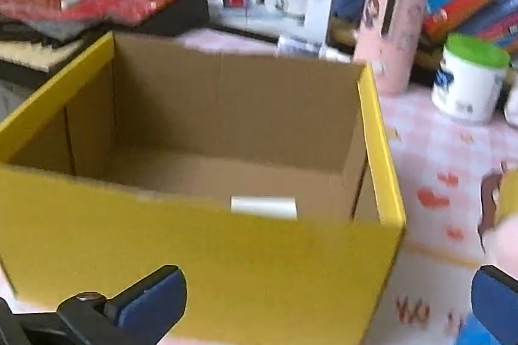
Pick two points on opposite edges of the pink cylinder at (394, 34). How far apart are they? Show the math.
Actual size ≈ 8.3 cm
Opposite edges: (358, 26), (418, 40)
Size in the image = √((418 - 358)² + (40 - 26)²) = 62 px
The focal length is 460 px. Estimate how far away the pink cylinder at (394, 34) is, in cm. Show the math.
Distance from the camera = focal length · actual size / size in the image = 460 · 8.3 / 62 = 61.6 cm
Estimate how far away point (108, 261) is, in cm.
22.3
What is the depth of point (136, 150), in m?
0.418
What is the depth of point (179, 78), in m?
0.387
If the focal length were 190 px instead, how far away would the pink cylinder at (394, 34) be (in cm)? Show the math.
Distance from the camera = focal length · actual size / size in the image = 190 · 8.3 / 62 = 25.4 cm
